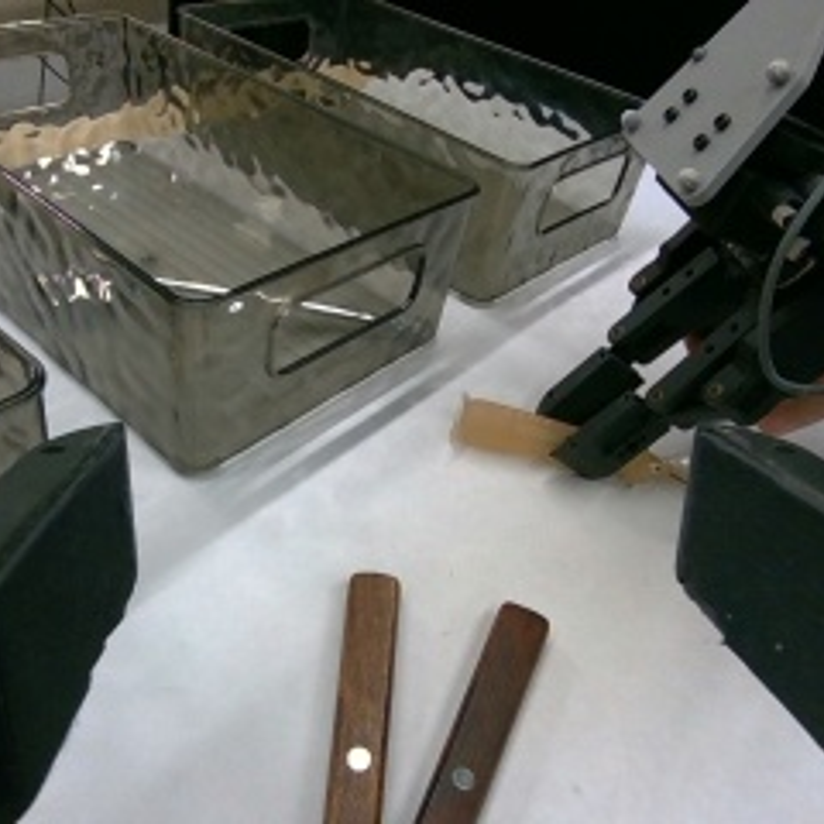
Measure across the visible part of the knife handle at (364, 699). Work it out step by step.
True size: about 1.5 cm
Edges: (336, 696), (391, 702)
Size in pixels = sqrt((391 - 336)^2 + (702 - 696)^2) = 55 px
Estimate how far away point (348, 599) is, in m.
0.231
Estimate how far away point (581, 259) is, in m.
0.436
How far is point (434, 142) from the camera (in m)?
0.355
